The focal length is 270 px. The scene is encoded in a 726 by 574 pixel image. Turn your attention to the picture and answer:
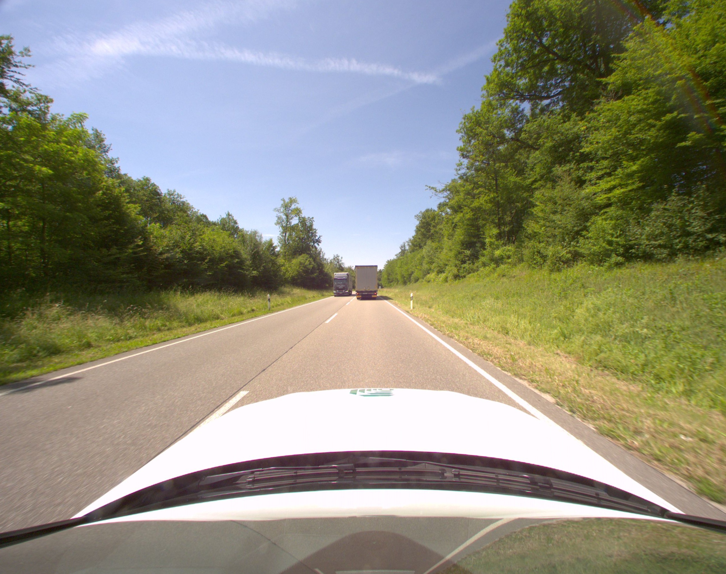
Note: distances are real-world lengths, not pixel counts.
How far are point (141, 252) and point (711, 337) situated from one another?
23400 mm

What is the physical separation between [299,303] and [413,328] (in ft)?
61.5

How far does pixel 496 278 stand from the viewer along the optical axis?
21129 millimetres

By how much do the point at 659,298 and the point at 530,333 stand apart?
3259mm

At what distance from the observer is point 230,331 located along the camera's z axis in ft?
32.5

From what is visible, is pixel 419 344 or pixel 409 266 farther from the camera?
pixel 409 266

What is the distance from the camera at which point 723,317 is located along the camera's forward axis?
5226 millimetres

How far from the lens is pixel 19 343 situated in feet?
23.0

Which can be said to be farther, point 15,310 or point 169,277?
point 169,277

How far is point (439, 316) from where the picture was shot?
1343 cm

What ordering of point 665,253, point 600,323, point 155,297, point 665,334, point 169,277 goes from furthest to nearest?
1. point 169,277
2. point 155,297
3. point 665,253
4. point 600,323
5. point 665,334

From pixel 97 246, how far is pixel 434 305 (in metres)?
20.3

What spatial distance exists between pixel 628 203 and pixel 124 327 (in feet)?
66.6

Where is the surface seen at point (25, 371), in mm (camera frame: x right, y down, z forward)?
(-6761, 1675, 5355)

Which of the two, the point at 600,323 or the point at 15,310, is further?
the point at 15,310

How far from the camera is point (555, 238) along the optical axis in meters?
16.1

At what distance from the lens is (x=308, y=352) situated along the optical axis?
21.1ft

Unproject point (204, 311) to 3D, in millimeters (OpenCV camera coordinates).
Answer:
(-8367, 1339, 13924)

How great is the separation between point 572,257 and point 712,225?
5837mm

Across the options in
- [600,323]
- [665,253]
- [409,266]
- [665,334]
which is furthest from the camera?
[409,266]

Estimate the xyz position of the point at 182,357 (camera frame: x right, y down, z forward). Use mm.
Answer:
(-4281, 1634, 6259)

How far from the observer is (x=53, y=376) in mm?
5027

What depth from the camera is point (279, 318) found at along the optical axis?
14.2m
